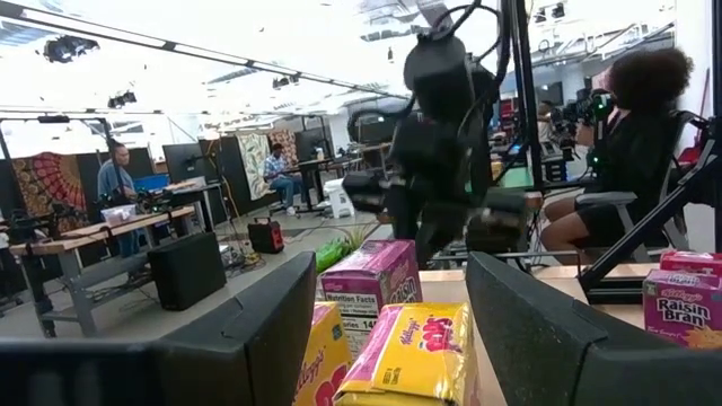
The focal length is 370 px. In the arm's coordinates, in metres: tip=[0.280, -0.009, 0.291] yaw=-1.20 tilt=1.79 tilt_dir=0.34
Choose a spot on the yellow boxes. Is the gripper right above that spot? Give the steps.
Yellow boxes: at (394, 361)
Where the gripper would land: (415, 393)
Gap right in the picture ≈ -0.005 m
Gap up in the picture ≈ 0.017 m
Picture right, in the arm's axes = (cos(yaw), sin(yaw)) = (cos(-1.20), sin(-1.20)) = (0.362, -0.932)
Picture up, in the arm's axes = (-sin(yaw), cos(yaw)) = (0.932, 0.362)
Move = gap right * picture right + gap up * picture up = -0.005 * (0.362, -0.932) + 0.017 * (0.932, 0.362) = (0.014, 0.011) m
Target = tip + move = (0.280, -0.009) + (0.014, 0.011) = (0.294, 0.002) m
Length of the move = sqrt(0.014^2 + 0.011^2) = 0.018 m
Lined up (within 0.02 m)? 0.018 < 0.02, so yes
